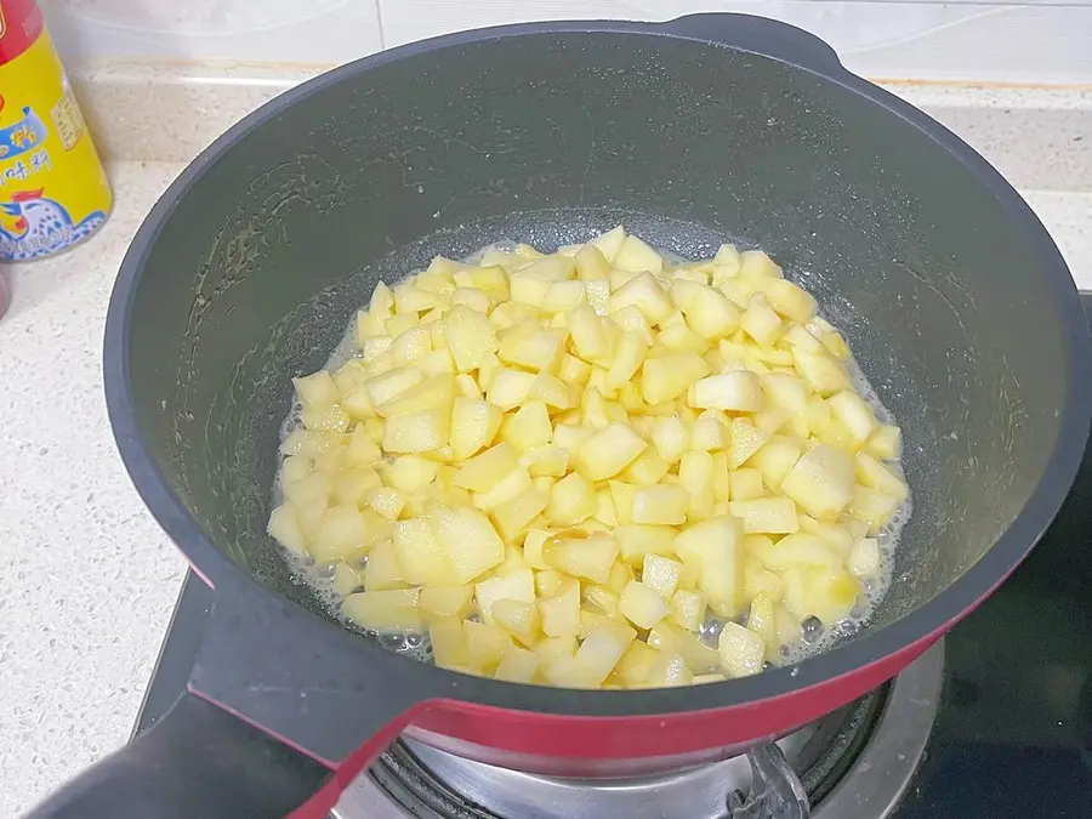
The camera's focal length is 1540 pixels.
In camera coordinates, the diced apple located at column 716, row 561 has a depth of 445 millimeters.
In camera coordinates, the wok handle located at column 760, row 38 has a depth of 470 millimeters.
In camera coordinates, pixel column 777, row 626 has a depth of 448 millimeters.
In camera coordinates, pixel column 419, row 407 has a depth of 481 millimeters.
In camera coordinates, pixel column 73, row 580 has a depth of 479 millimeters.
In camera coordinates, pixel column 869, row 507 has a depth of 474 millimeters.
